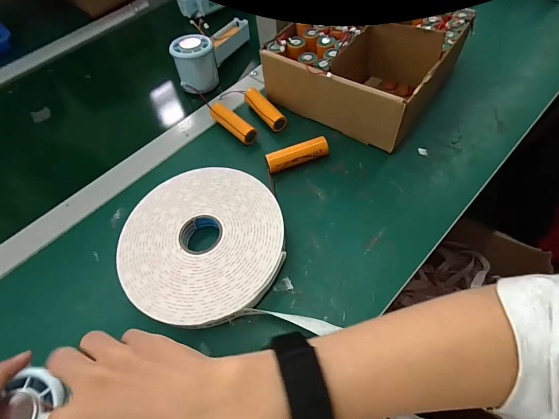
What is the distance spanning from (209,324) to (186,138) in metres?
0.244

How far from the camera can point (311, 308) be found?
0.954 ft

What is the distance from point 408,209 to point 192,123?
286mm

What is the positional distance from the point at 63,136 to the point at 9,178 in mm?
234

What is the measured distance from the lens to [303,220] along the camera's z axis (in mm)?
339

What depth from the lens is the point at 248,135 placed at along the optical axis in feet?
1.279

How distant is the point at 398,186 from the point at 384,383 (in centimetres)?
22.7

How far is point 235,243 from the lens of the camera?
0.308m

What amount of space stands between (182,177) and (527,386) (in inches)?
12.91

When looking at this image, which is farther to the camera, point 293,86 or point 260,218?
point 293,86

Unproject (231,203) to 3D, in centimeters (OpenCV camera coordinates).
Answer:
(-4.9, -0.6, 33.2)

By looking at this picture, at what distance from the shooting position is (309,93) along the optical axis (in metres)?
0.379

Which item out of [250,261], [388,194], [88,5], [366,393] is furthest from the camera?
[88,5]

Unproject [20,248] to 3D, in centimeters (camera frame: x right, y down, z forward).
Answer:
(-28.7, 4.3, 35.8)

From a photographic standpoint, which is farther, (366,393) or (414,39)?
(414,39)

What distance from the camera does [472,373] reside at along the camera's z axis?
0.166m

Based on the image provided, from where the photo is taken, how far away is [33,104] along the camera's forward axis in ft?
1.986

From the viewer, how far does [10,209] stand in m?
0.993

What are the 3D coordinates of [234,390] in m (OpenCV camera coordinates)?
(-0.023, 0.094, 0.168)

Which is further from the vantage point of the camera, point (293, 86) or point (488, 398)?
point (293, 86)

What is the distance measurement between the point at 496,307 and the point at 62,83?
745 millimetres

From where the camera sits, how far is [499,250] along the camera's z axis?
782 mm

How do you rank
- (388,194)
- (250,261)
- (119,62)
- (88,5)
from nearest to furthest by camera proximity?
(250,261)
(388,194)
(88,5)
(119,62)
